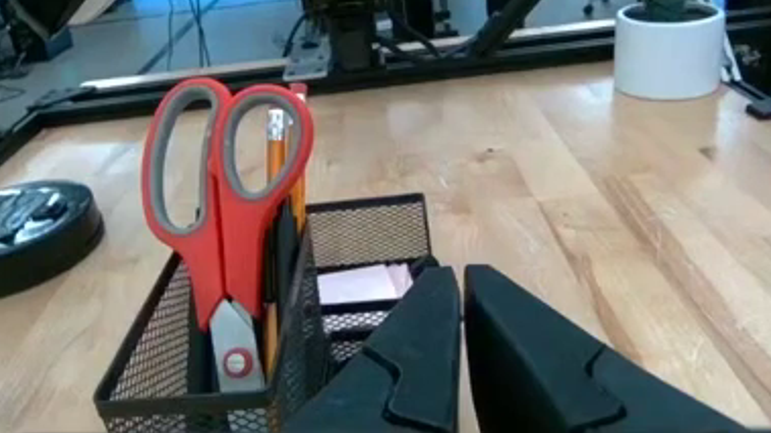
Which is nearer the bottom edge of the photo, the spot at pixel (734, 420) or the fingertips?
the spot at pixel (734, 420)
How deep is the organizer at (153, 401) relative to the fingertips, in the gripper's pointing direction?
approximately 6.3cm
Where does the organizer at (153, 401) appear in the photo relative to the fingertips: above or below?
below
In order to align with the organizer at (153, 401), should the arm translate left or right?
left
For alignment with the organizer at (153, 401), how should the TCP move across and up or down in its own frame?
8.1cm left; 7.5cm down
